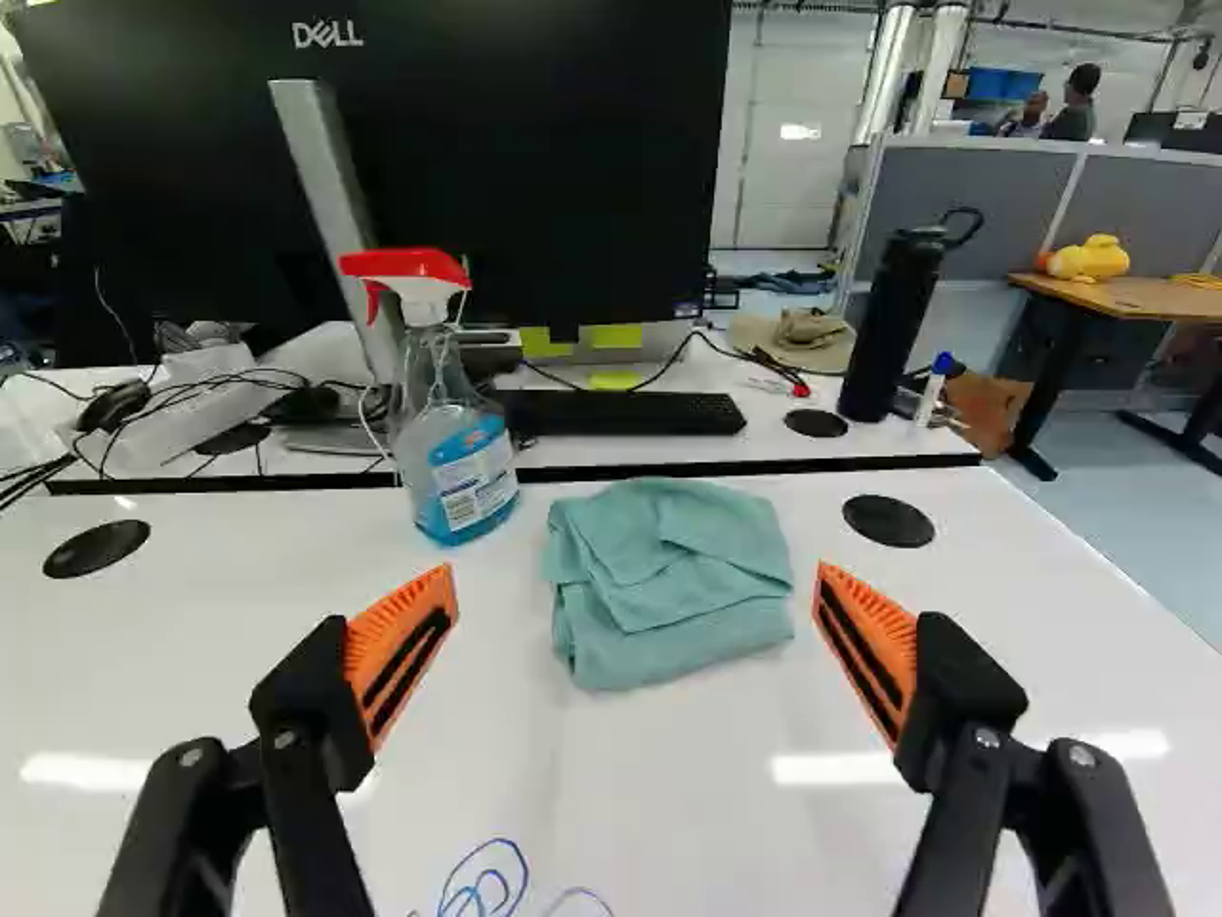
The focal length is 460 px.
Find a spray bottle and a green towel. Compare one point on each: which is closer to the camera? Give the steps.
Spray bottle: at (457, 449), depth: about 42.1 cm
Green towel: at (674, 608), depth: about 38.0 cm
Depths: 38.0 < 42.1
Answer: green towel
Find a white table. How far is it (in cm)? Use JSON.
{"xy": [671, 795], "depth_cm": 27.7}
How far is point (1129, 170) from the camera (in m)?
1.641
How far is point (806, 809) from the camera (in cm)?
27.0
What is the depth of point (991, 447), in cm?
199.7
